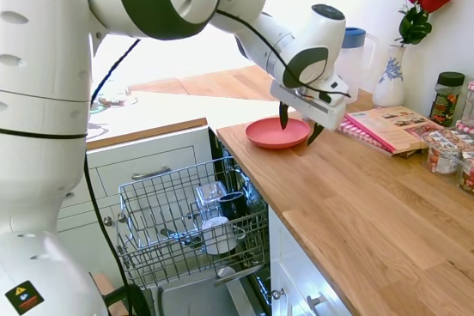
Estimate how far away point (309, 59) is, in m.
0.620
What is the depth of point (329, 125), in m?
0.793
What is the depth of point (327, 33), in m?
0.632
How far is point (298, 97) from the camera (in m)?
0.810
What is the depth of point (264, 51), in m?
0.647
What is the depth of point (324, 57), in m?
0.641
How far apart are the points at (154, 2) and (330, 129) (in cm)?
59.4
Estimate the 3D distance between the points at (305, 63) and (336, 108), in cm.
16.7
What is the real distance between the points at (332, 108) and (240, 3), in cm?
38.1
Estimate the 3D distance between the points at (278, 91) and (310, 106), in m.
0.098
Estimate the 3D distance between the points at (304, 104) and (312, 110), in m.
0.026
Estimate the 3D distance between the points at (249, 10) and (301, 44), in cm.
20.2
